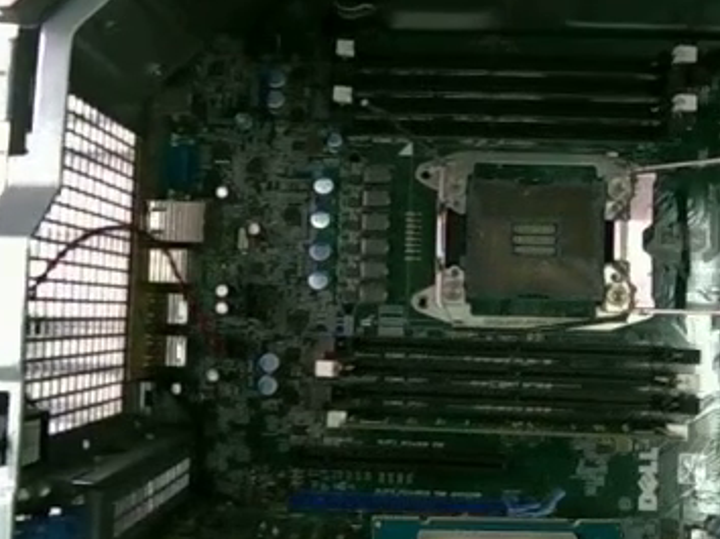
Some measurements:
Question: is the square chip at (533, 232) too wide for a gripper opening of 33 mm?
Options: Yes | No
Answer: Yes

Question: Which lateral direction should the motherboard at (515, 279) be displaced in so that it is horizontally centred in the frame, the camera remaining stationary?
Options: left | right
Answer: left

